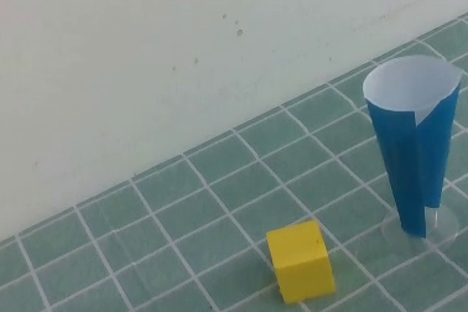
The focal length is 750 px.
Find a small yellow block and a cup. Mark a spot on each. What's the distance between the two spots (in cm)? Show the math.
Small yellow block: pixel (299, 251), depth ≈ 48.9 cm
Cup: pixel (411, 91), depth ≈ 47.3 cm
Offset in the image plane ≈ 12.5 cm
Depth offset = 48.9 − 47.3 = 1.6 cm
Distance = √(offset in the image plane² + depth offset²) = √(12.5² + 1.6²) = 12.6 cm
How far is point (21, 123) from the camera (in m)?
0.57
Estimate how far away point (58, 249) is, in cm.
59.0
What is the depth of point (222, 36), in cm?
61.9
